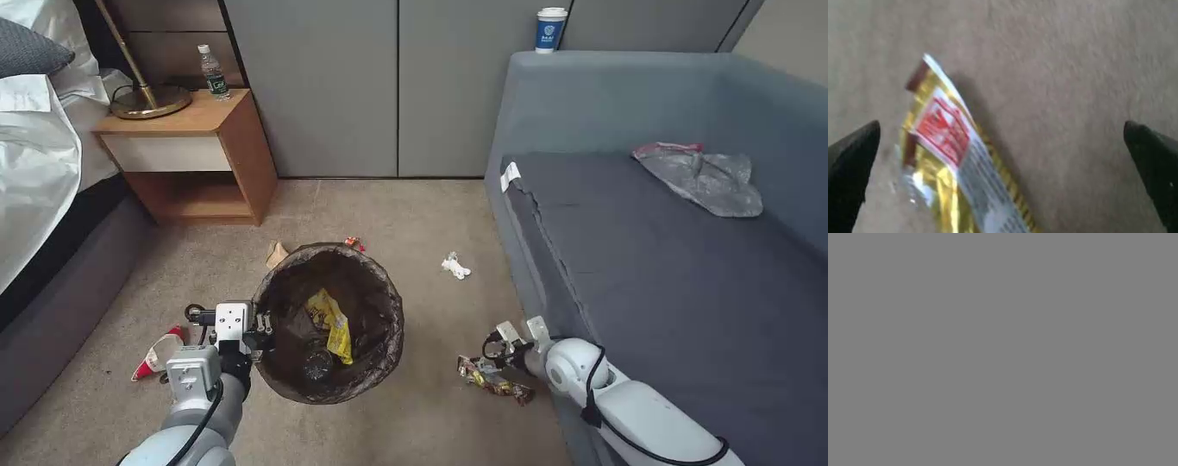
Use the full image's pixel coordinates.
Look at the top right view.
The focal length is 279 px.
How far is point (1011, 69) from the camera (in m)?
0.201
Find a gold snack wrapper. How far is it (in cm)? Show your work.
Location: (977, 195)
Edges: (938, 224), (1013, 176)
Apparent size = √((1013 - 938)² + (224 - 176)²) = 89 px
True size ≈ 5.3 cm
Distance = focal length × true size / apparent size = 279 × 5.3 / 89 = 16.6 cm
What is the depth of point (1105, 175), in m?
0.190
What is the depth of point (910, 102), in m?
0.209
